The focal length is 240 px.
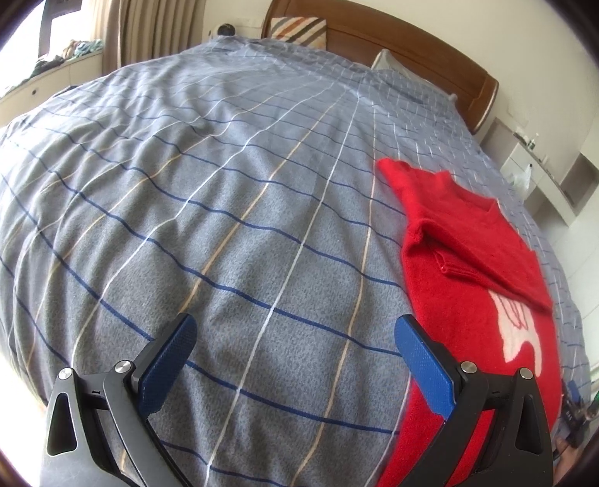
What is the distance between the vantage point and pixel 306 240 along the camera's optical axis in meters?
0.171

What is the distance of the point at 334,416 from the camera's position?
10.4 cm

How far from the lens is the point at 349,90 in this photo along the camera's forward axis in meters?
0.649

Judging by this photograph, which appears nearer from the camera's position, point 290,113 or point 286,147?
point 286,147

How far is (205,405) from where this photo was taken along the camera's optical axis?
93 mm

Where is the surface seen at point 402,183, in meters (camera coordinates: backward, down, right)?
(-0.248, -0.069, 0.117)

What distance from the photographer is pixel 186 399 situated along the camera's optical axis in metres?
0.092

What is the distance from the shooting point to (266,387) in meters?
0.107

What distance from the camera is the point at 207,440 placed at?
0.084 meters

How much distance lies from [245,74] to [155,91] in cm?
24.5

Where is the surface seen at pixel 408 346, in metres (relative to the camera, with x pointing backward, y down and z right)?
(-0.092, 0.045, 0.049)

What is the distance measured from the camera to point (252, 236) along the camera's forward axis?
0.162 m

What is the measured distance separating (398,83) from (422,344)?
4.890 feet

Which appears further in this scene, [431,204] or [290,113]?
[290,113]

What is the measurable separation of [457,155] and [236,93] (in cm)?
59.7

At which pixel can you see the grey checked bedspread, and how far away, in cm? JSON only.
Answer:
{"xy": [228, 207], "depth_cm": 17.5}

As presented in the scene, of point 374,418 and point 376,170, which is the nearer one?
point 374,418

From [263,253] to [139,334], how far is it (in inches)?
3.67

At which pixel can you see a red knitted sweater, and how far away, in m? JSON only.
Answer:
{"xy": [468, 285], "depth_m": 0.184}
